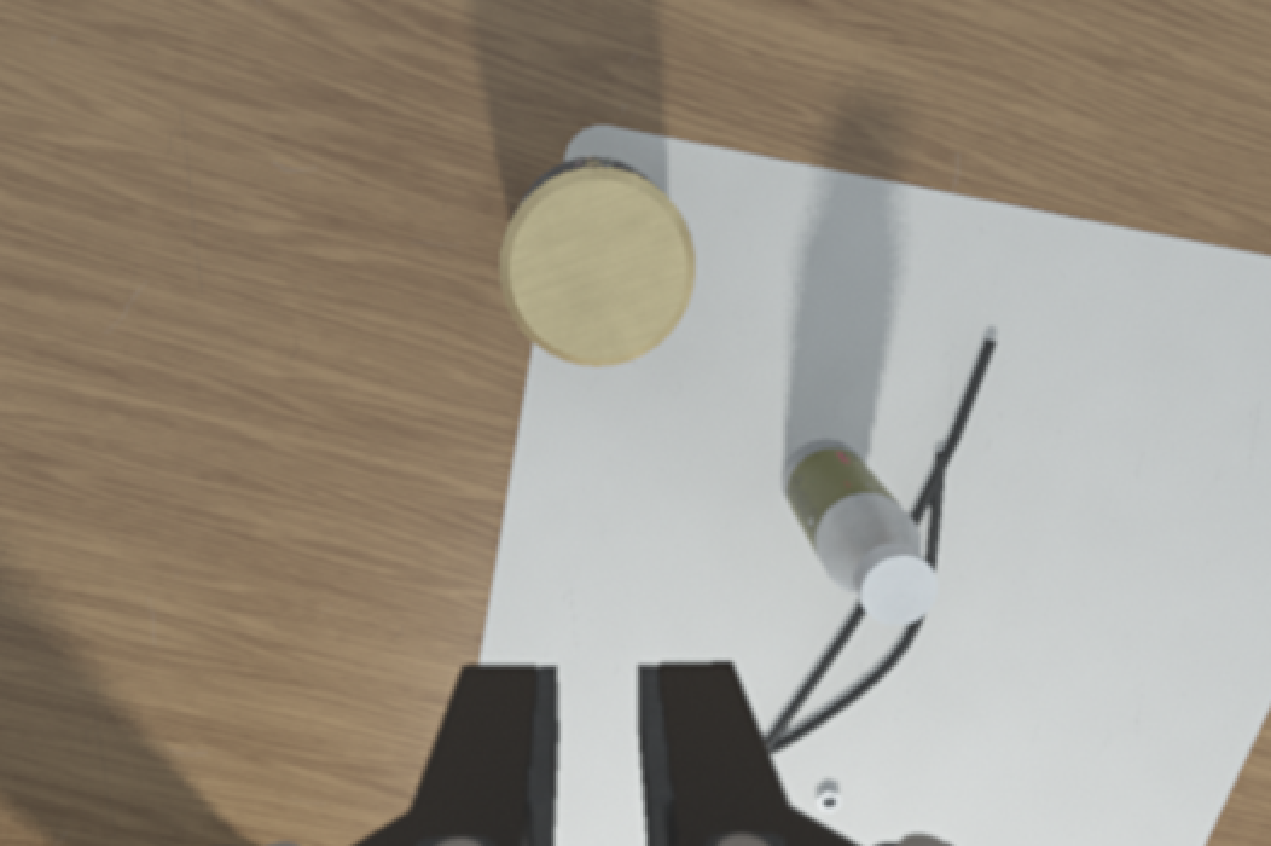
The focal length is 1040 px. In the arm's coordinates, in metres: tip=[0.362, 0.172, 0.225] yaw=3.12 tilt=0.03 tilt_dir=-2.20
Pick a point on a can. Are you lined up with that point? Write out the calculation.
Can: pixel (598, 264)
Where the gripper would land: (580, 299)
Gap right in the picture ≈ 0.007 m
Gap up in the picture ≈ 0.012 m
Picture right, in the arm's axes = (cos(yaw), sin(yaw)) = (cos(3.12), sin(3.12)) = (-1.000, 0.022)
Picture up, in the arm's axes = (-sin(yaw), cos(yaw)) = (-0.022, -1.000)
Move = gap right * picture right + gap up * picture up = 0.007 * (-1.000, 0.022) + 0.012 * (-0.022, -1.000) = (-0.007, -0.012) m
Target = tip + move = (0.362, 0.172) + (-0.007, -0.012) = (0.355, 0.160) m
Distance to move = sqrt((-0.007)^2 + (-0.012)^2) = 0.014 m
Lined up (within 0.02 m)? 0.014 < 0.02, so yes
